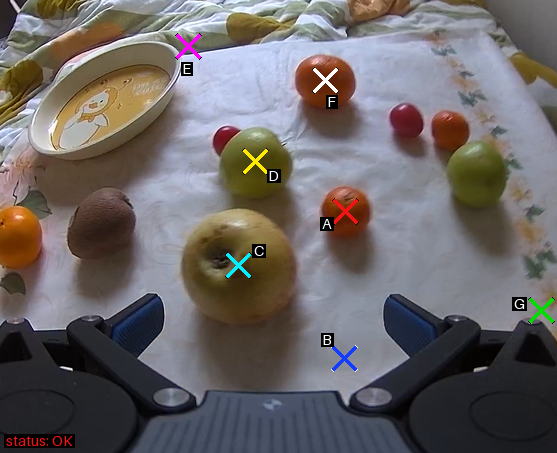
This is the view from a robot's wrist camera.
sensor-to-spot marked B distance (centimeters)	19.9
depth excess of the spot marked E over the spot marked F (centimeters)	42.5
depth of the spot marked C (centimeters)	17.9
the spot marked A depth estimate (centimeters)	22.6
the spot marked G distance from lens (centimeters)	19.3
